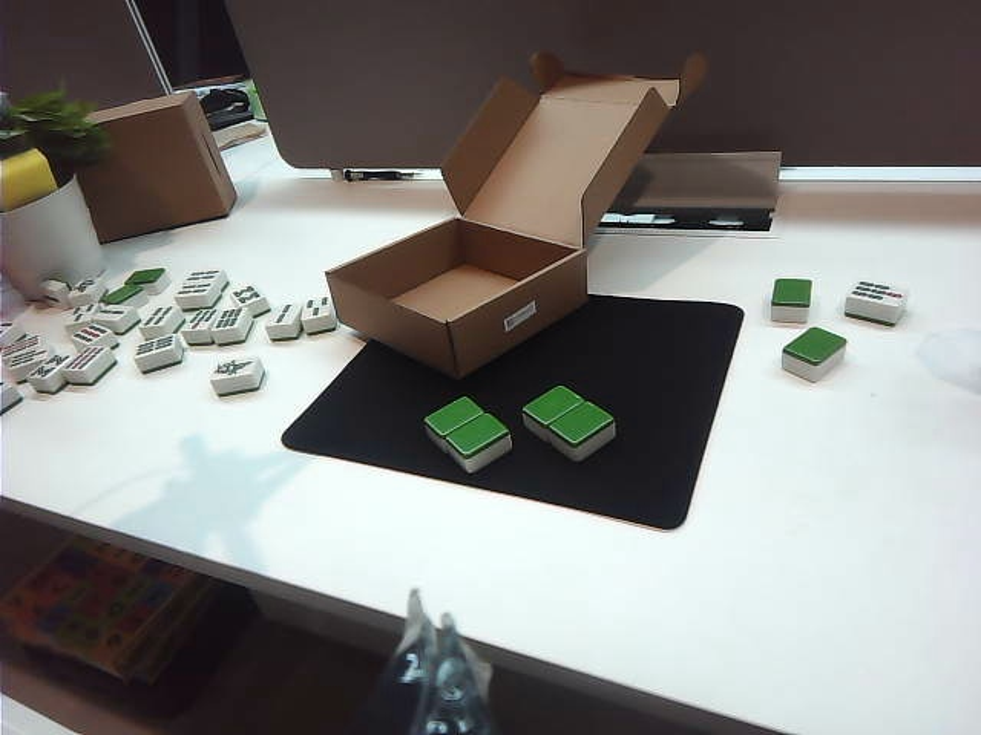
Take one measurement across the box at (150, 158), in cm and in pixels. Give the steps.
True size ~ 18.5 cm
Edge pixels: (138, 101), (166, 226)
Size in the image = sqrt((166 - 138)**2 + (226 - 101)**2) = 128 px
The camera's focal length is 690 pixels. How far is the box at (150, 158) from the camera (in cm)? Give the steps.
Distance from the camera = focal length * true size / size in the image = 690 * 18.5 / 128 = 99.7 cm
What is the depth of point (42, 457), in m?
0.68
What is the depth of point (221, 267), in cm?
96.4
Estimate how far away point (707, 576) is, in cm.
45.3
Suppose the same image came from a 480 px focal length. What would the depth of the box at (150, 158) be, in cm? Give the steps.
Distance from the camera = focal length * true size / size in the image = 480 * 18.5 / 128 = 69.4 cm
